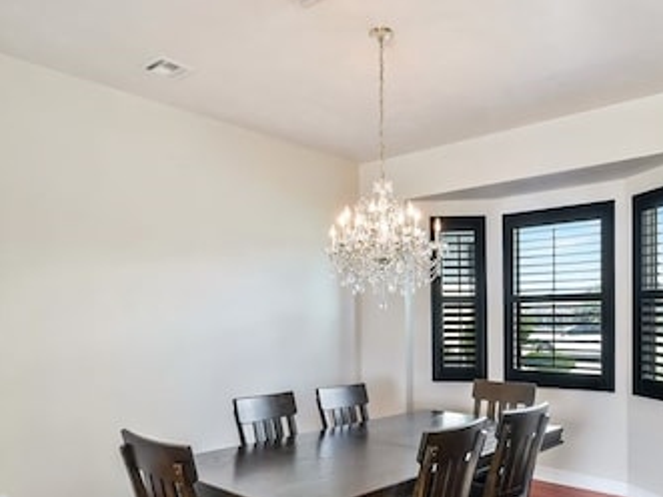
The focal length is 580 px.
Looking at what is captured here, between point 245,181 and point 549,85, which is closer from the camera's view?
point 549,85

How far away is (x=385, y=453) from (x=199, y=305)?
2.14 meters

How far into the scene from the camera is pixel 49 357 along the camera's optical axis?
3.65m

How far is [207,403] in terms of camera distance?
4441mm

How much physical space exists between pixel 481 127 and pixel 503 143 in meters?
0.26

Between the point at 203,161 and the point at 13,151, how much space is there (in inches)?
54.7

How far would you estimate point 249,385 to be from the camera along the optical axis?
4766 millimetres

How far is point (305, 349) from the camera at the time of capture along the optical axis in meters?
5.30

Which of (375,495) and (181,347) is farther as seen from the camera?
(181,347)

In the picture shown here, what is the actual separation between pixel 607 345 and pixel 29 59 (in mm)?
4720

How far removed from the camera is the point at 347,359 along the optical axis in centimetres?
574

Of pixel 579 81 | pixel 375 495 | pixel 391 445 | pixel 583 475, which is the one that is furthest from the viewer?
pixel 583 475

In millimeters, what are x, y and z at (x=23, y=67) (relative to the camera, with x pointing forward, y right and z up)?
(3733, -1888, 1090)

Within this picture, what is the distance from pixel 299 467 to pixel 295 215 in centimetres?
304

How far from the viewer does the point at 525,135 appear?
490cm

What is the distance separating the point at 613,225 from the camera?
16.1ft

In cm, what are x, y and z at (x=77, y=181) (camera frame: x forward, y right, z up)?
(393, -168, 43)

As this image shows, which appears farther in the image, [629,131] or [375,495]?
[629,131]

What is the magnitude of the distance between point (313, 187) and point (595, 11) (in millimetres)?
2998

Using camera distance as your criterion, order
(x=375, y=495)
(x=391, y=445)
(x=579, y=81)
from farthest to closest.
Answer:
1. (x=579, y=81)
2. (x=391, y=445)
3. (x=375, y=495)

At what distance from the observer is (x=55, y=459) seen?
3596 mm

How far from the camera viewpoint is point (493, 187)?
5.20 metres

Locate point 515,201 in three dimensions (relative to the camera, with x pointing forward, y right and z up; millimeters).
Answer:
(5490, 1710, 417)
